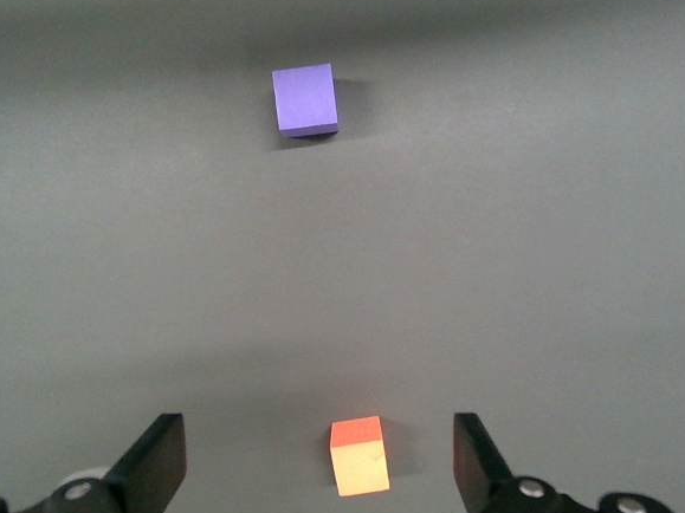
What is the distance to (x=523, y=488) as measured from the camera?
10.2cm

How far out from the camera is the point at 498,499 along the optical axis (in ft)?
0.331

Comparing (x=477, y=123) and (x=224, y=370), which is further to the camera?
(x=224, y=370)

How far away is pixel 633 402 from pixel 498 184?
32.5cm

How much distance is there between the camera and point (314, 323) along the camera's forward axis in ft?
1.834

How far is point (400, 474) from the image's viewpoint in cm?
58.2

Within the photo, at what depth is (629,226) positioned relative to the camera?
1.776 ft

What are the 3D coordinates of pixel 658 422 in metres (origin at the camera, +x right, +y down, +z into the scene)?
(0.399, 0.210, 0.569)

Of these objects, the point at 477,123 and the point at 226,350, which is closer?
the point at 477,123

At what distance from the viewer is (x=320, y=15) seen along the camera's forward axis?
51.8 cm

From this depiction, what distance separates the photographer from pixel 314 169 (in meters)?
0.538

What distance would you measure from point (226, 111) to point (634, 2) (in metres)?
0.473

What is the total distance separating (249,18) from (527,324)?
48.5 cm

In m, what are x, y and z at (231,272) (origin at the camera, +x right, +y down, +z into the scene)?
(-0.134, 0.020, 0.553)

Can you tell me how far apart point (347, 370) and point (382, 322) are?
76mm

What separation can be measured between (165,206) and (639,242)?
56.7 centimetres

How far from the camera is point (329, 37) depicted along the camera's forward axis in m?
0.521

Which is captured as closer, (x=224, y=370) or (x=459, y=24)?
(x=459, y=24)

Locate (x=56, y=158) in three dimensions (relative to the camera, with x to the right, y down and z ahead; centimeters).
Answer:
(-33.9, -11.6, 53.9)

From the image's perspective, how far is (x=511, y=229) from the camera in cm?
54.4

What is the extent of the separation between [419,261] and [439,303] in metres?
0.057
